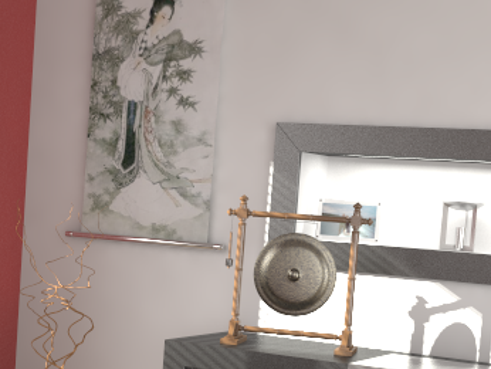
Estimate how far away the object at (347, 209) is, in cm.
454.7
